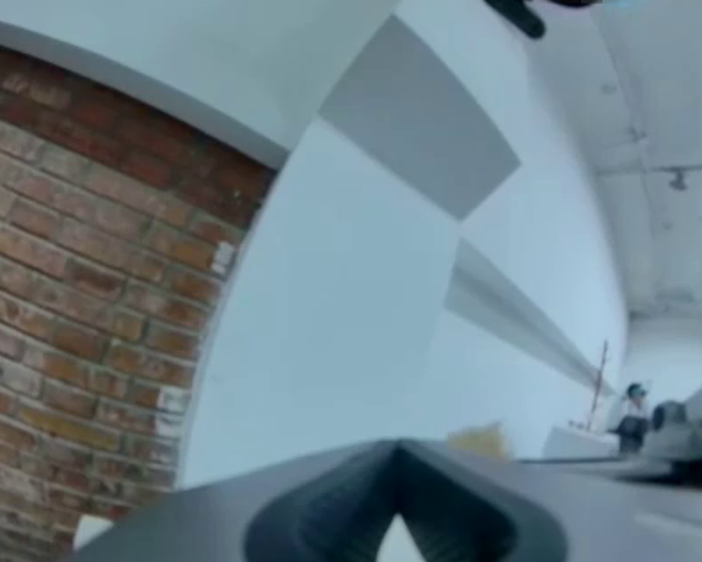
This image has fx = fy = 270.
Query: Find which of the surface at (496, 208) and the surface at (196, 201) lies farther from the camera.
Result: The surface at (496, 208)
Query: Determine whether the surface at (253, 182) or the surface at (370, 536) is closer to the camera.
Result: The surface at (370, 536)
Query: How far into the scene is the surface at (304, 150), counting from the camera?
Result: Approx. 0.426 m
